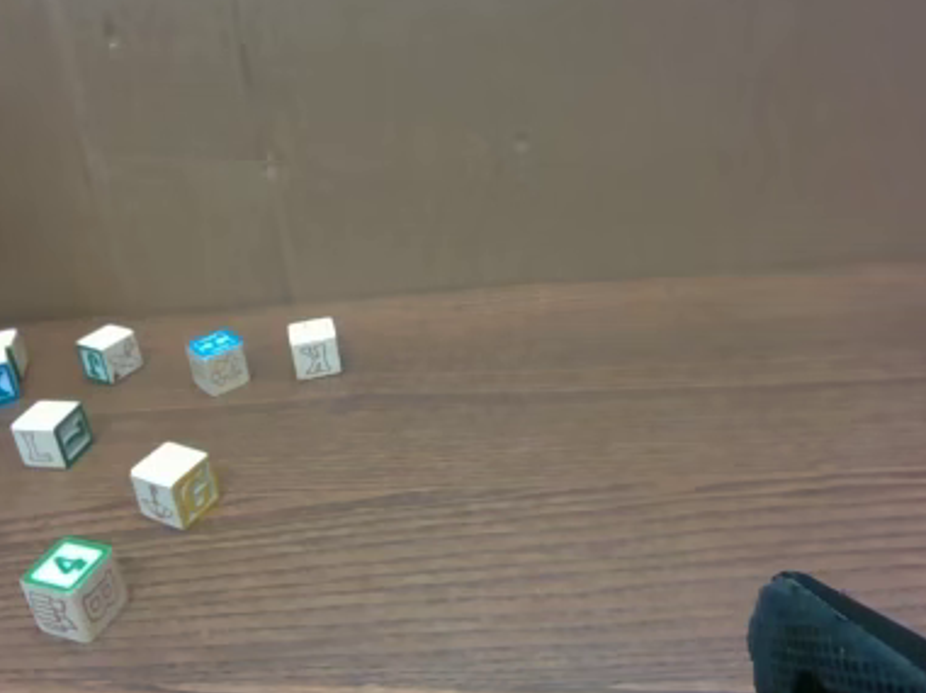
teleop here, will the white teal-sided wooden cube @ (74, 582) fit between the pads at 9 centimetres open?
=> Yes
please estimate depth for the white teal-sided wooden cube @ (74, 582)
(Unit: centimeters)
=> 33.5
